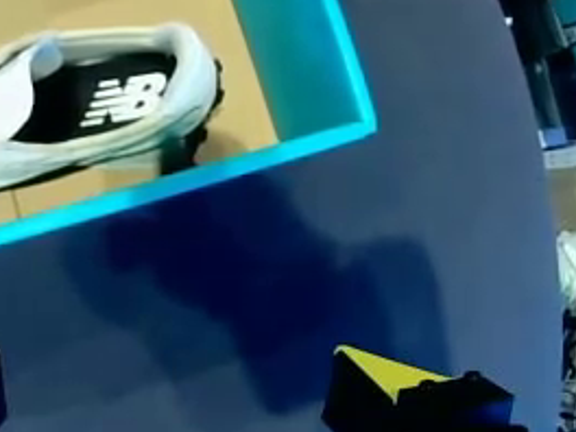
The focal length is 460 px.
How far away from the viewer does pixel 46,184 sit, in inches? 12.1 in
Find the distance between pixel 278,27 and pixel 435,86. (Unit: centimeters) 19.8 cm
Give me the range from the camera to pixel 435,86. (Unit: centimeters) 41.9 cm
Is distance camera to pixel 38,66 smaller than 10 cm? No
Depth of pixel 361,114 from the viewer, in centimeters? 23.7 cm
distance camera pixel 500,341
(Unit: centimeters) 46.2 cm
